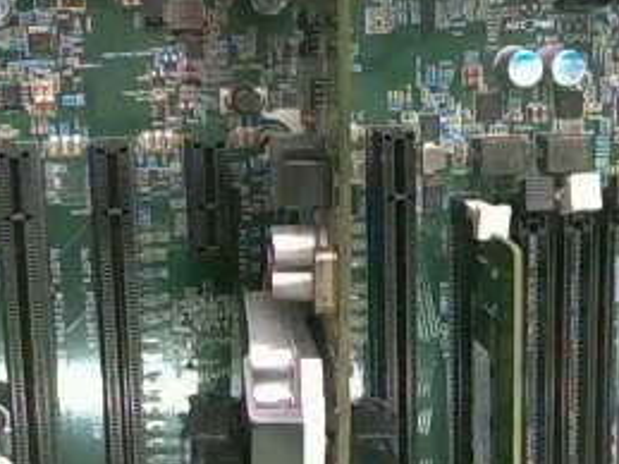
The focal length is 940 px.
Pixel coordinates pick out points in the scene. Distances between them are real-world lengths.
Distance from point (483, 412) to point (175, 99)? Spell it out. ten centimetres
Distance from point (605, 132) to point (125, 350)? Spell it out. twelve centimetres
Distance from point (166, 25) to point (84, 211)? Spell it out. four centimetres
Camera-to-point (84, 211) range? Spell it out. twenty-one centimetres
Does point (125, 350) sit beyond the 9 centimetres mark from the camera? yes
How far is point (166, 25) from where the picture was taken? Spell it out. twenty centimetres
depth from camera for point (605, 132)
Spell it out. twenty-two centimetres
